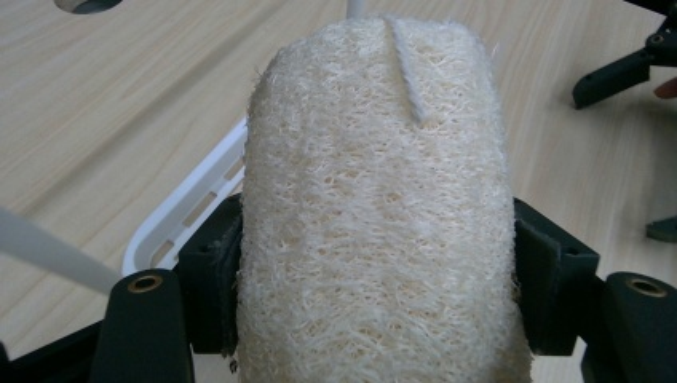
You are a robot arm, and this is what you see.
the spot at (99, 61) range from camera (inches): 8.8
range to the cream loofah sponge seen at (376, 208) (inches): 2.5
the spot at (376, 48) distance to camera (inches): 2.9
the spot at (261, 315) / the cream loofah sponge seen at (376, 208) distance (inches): 1.2
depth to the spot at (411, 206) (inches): 2.5
